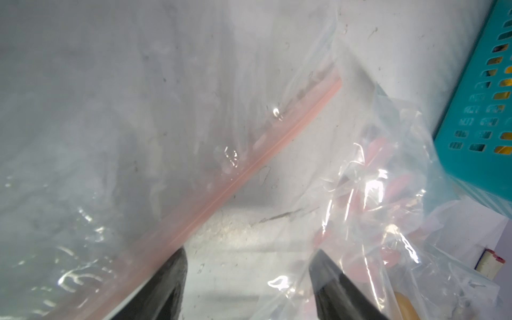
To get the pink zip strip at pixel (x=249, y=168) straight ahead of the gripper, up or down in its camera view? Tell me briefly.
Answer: I'd say up.
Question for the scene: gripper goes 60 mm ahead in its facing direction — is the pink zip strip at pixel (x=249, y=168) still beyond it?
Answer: Nope
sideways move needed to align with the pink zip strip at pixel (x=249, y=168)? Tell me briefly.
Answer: Just about 2 mm left.
